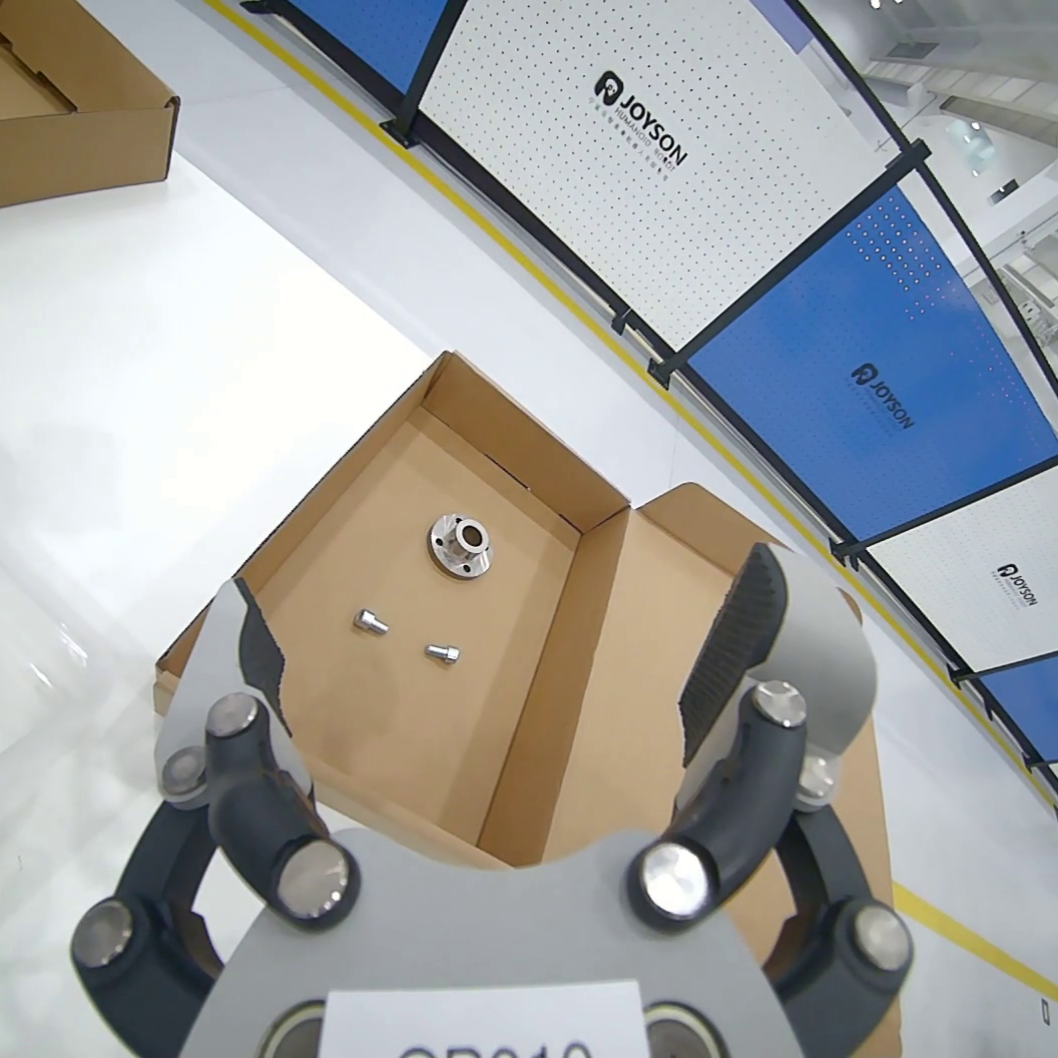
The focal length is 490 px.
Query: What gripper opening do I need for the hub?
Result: 4.6 cm.
